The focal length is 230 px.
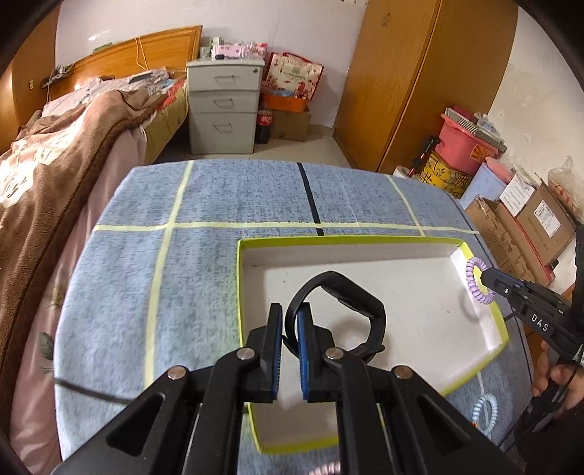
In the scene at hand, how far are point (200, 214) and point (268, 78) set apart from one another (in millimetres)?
1383

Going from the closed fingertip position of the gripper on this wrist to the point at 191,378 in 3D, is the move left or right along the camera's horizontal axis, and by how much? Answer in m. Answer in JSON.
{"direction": "left", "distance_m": 0.033}

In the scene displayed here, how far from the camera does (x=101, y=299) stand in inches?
5.63

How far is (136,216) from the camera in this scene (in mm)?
206

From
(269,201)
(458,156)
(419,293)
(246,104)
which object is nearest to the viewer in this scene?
(419,293)

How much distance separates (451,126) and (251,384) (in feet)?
3.76

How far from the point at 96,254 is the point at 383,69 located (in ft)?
4.35

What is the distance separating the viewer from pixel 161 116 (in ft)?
2.36

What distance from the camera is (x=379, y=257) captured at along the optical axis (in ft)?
0.72

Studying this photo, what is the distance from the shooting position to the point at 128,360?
4.82 inches

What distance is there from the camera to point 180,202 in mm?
230

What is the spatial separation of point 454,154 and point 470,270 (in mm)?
928

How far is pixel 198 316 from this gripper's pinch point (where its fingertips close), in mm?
77

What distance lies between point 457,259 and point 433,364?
0.512 ft

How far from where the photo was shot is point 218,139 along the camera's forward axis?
1.14 meters

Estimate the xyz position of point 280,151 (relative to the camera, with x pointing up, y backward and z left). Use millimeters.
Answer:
(641, -1334, 52)

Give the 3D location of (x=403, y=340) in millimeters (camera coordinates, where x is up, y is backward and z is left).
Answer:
(-79, -171, -103)

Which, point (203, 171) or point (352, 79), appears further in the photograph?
point (352, 79)

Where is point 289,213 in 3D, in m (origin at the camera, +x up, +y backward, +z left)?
(0.042, -0.245, -0.001)

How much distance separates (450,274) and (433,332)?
3.74 inches

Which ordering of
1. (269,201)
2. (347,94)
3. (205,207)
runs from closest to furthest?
(205,207), (269,201), (347,94)

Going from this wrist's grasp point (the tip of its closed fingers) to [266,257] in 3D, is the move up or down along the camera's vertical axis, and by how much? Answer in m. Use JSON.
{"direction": "up", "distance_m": 0.030}

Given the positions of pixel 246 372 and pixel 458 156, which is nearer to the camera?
pixel 246 372

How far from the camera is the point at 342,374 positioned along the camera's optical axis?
0.06 meters

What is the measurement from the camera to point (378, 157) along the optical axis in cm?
100.0

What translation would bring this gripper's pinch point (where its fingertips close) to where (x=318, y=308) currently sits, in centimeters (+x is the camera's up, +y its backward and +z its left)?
(-1.2, -5.0, -2.5)
